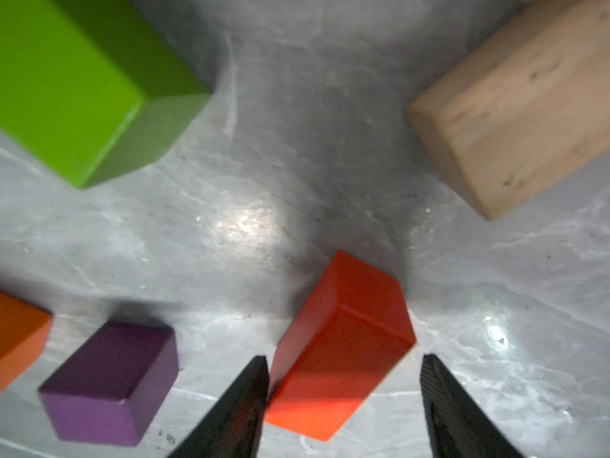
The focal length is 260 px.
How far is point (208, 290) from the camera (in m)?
0.107
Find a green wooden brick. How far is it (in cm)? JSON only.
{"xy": [73, 75], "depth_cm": 5.0}
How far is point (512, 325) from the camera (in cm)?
11.6
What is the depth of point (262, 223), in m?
0.095
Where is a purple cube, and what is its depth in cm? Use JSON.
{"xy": [104, 393], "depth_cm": 9.1}
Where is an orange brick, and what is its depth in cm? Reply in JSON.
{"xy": [350, 336], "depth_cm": 7.8}
